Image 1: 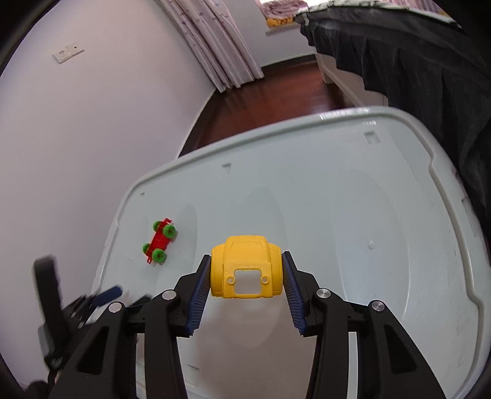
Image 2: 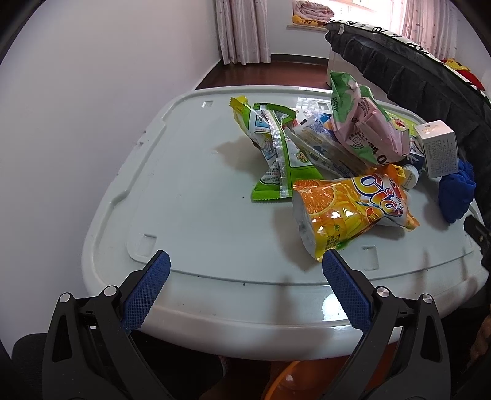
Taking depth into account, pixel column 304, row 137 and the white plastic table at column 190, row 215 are 14 centimeters apart.
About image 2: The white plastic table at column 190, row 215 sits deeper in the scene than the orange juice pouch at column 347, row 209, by 6 centimeters.
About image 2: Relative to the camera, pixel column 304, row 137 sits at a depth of 18 centimeters.
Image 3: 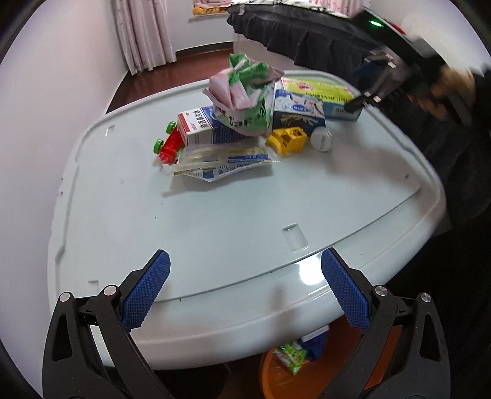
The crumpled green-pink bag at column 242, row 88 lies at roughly 15 centimeters from the camera.
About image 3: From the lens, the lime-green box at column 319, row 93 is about 26 centimeters away.
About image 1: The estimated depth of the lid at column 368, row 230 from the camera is 16 centimeters.
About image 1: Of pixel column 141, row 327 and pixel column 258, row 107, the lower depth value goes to pixel column 141, row 327.
